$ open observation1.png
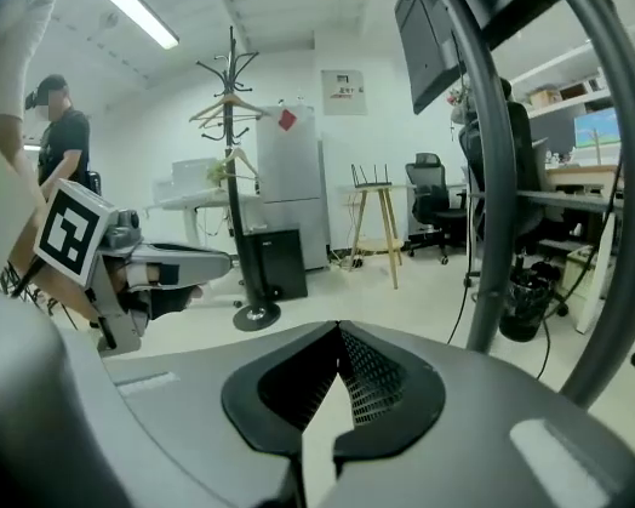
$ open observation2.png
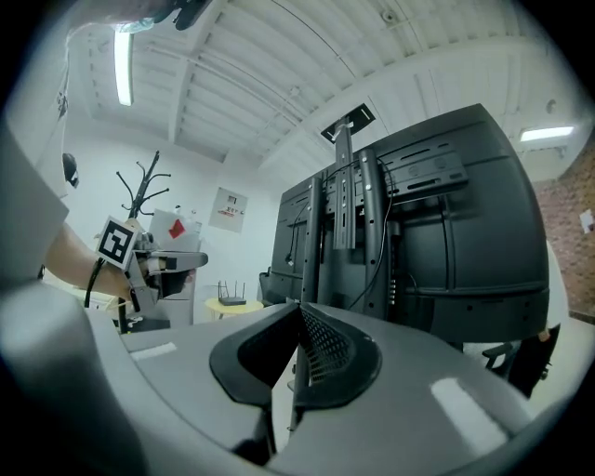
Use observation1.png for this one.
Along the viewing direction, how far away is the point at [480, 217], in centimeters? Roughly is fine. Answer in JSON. {"result_cm": 79}
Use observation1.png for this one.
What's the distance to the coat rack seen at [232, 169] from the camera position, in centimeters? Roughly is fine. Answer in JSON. {"result_cm": 82}
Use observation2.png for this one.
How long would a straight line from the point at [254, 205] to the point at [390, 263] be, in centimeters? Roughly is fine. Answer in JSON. {"result_cm": 220}
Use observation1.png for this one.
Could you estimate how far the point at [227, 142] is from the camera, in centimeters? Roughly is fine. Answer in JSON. {"result_cm": 82}
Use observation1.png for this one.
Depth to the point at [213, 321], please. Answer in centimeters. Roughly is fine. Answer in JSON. {"result_cm": 109}
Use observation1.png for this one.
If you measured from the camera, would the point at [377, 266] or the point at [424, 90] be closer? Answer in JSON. {"result": "point at [424, 90]"}
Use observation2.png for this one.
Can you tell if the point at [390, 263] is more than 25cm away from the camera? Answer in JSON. {"result": true}
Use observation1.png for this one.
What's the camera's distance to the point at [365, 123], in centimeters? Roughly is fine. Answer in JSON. {"result_cm": 164}
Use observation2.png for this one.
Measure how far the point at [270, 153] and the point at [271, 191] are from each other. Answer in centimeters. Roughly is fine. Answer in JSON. {"result_cm": 68}
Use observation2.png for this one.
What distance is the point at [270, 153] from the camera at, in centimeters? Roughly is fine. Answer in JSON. {"result_cm": 204}
